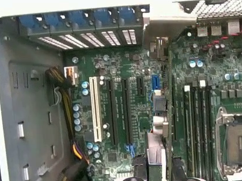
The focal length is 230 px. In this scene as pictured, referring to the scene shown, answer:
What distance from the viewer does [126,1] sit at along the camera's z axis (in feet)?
0.528

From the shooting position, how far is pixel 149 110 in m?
0.311

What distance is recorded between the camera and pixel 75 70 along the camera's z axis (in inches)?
12.10

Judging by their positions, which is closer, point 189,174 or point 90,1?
point 90,1

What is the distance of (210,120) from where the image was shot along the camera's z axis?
0.985 feet

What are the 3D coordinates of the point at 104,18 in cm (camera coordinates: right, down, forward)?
(-1.3, -6.1, 19.6)

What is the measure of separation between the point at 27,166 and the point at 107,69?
0.156 meters

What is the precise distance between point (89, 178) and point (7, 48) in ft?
0.671

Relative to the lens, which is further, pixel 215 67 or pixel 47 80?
pixel 215 67

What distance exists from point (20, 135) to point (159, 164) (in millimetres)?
129

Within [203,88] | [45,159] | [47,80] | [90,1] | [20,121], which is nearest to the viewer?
[90,1]

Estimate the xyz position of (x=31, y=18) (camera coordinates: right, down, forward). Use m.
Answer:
(-0.073, -0.059, 0.197)

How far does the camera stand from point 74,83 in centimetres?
29.8

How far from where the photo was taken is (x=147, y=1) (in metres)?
0.160

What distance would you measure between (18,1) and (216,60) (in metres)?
0.240

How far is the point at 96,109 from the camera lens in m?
0.304

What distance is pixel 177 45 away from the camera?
30.5 cm

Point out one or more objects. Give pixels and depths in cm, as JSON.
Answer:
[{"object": "motherboard", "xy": [132, 74], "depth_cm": 31.2}]
